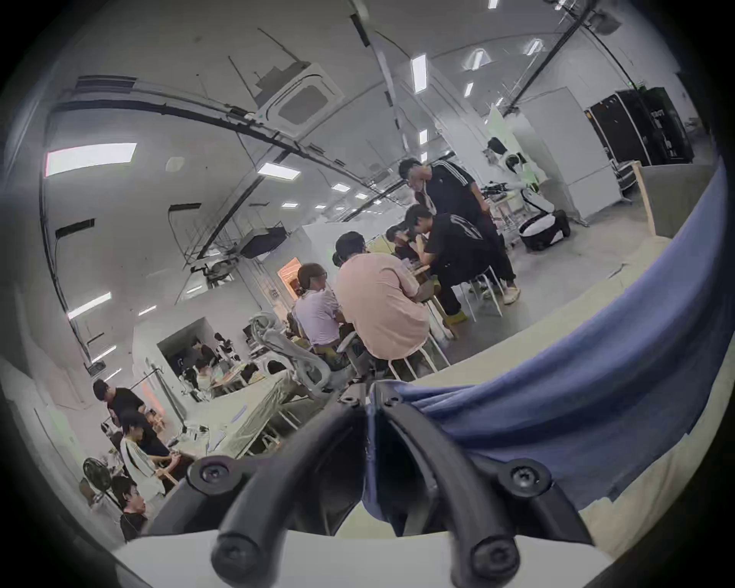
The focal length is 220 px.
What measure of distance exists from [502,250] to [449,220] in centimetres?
61.5

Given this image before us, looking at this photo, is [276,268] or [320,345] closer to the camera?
[320,345]

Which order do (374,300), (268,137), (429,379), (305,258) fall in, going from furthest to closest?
1. (305,258)
2. (268,137)
3. (374,300)
4. (429,379)

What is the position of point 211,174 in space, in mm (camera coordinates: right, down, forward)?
(-3600, -2765, 3670)

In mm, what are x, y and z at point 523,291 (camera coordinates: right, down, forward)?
(1533, -29, 1795)

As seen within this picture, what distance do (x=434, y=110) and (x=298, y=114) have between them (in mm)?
3918

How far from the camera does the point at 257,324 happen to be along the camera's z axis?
1.41 meters

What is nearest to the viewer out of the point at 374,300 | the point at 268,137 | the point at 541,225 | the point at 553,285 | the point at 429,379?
the point at 429,379

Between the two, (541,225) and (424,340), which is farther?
(541,225)

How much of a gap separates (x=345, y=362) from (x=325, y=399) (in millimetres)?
354

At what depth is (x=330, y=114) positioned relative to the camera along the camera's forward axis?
4518mm

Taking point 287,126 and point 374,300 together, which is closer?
point 374,300

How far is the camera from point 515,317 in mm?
1587

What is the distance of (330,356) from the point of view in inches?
63.00

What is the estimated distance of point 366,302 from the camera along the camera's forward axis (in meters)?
1.22

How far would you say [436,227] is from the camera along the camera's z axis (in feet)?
5.38

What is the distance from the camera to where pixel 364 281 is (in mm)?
1230

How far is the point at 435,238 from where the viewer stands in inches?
64.99

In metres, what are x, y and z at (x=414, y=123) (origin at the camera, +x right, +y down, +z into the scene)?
(1.448, -5.319, 5.291)

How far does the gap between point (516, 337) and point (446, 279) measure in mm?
1170

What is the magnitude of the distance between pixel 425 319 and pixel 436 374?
0.44 metres

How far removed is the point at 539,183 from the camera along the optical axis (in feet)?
7.61

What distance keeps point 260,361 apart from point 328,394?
51.47 inches
